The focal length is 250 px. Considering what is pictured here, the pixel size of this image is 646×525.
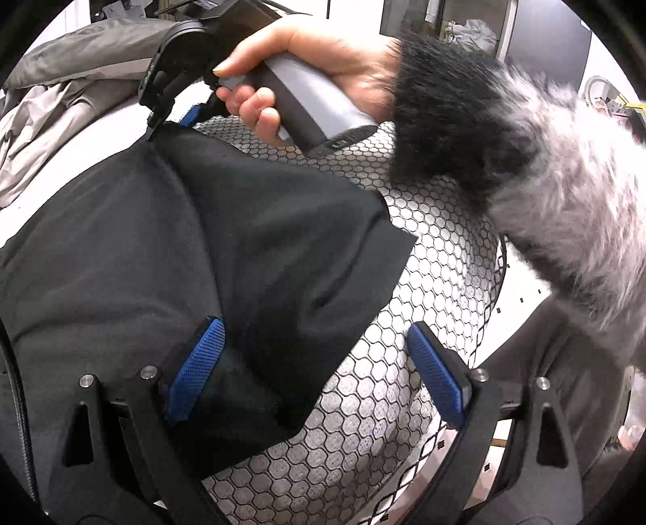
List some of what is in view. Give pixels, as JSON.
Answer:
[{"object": "black pants", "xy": [194, 258]}]

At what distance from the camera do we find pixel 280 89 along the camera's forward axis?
0.127 m

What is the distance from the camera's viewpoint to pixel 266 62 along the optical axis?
0.124 metres

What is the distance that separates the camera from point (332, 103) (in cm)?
12.1

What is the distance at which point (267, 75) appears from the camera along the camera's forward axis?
0.417ft
